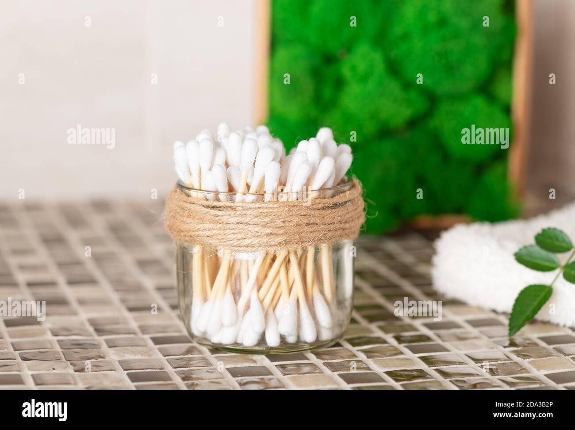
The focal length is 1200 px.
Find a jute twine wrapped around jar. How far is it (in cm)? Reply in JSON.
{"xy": [264, 222], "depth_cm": 47.0}
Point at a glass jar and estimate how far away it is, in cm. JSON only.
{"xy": [266, 291], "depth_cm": 47.7}
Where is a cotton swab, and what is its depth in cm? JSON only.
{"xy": [247, 161], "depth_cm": 47.2}
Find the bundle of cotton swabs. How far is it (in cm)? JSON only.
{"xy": [262, 274], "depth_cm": 47.9}
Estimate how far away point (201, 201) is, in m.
0.480
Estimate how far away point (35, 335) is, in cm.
51.6
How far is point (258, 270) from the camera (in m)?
0.476
